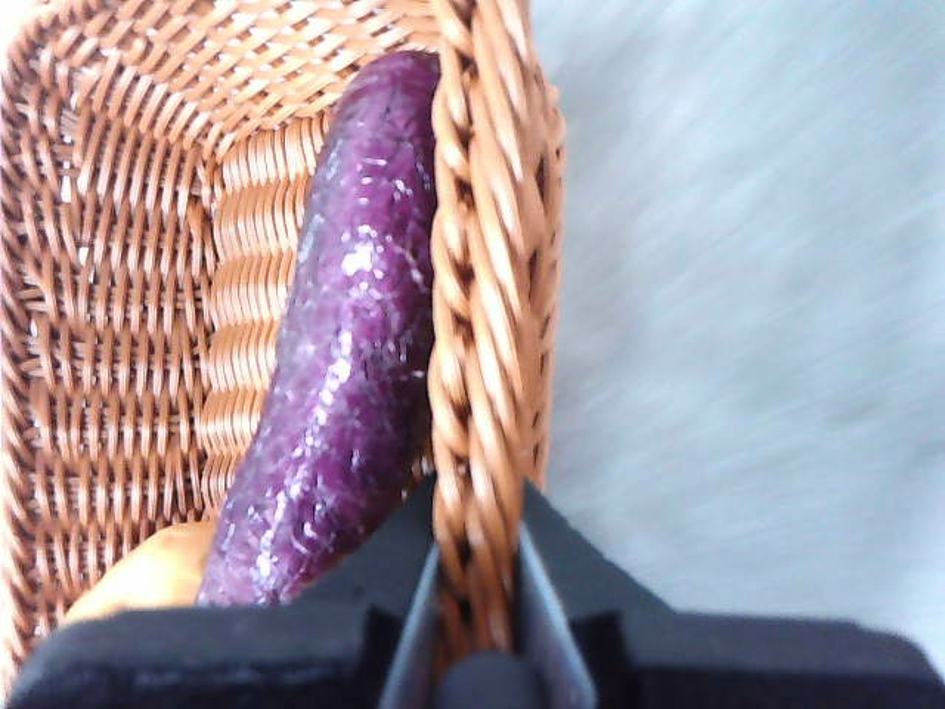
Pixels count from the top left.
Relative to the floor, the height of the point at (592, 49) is 0 mm.
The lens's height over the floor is 228 mm.
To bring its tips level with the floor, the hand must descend 121 mm.
